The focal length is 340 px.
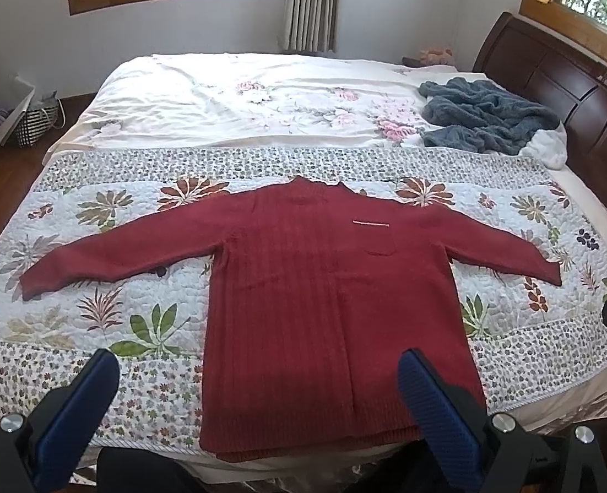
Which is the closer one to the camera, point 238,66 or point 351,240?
point 351,240

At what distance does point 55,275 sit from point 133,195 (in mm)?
277

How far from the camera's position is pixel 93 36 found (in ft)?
5.453

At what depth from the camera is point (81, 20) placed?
154.0cm

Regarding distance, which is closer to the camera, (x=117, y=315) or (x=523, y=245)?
(x=117, y=315)

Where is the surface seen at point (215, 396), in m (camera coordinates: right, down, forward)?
(-0.122, 0.213, 0.435)

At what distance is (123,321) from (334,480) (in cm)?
51.5

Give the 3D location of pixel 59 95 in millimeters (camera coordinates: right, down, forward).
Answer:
(-1780, -1186, 1869)

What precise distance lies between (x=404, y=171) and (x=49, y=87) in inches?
99.46

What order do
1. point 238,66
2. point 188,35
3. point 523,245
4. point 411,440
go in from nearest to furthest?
point 411,440 < point 523,245 < point 238,66 < point 188,35

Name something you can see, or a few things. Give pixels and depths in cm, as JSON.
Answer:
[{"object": "floral quilt", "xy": [48, 339], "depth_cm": 43.1}, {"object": "red sweater", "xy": [329, 317], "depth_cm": 55.6}]

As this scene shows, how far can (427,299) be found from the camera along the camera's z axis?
61.6 centimetres

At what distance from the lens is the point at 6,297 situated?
46.0 centimetres

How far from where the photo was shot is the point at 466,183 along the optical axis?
0.925m

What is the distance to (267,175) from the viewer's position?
842 millimetres

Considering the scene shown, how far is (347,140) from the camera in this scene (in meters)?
1.029

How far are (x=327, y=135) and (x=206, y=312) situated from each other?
2.383 ft

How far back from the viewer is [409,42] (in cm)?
200.6
